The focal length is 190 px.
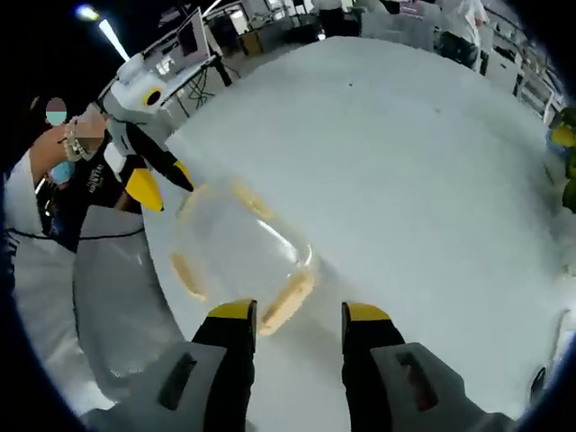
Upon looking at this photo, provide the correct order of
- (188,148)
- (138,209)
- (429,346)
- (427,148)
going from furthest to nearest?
(138,209), (188,148), (427,148), (429,346)

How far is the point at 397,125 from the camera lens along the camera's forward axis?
270 mm

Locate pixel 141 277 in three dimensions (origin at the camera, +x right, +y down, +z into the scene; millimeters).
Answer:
(-326, 124, 292)

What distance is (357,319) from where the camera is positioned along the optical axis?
0.085 metres

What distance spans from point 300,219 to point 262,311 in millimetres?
126

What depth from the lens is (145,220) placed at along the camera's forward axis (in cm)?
37.3

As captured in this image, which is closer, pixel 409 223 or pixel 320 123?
pixel 409 223

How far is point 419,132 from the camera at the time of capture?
0.251m

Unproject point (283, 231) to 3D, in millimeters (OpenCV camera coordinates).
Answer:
(-16, 16, 245)

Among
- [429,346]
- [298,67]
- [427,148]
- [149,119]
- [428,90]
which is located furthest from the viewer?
[298,67]

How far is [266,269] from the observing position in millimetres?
229

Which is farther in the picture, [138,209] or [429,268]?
[138,209]

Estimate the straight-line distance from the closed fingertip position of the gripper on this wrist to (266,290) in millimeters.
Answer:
105

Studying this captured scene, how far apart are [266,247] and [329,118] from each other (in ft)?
0.851

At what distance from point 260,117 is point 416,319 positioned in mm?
461

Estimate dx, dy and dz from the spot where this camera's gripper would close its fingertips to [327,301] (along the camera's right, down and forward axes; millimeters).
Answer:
(23, 34, 65)

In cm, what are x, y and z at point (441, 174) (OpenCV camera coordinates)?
(21.0, -6.5, 21.1)

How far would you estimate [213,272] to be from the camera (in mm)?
250

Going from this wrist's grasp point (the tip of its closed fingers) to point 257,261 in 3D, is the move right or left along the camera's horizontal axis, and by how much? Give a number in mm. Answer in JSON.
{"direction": "left", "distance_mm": 60}

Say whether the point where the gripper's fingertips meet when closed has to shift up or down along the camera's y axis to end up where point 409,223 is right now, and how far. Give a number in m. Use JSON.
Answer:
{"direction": "up", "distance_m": 0.050}

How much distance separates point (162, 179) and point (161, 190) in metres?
0.045

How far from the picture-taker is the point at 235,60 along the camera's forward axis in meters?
3.027

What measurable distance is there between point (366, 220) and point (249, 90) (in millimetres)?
549

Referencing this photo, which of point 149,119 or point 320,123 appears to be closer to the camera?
point 149,119

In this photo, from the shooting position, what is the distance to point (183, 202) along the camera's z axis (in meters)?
0.339

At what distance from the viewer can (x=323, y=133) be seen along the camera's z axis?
11.94 inches

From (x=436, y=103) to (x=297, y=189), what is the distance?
1.225ft
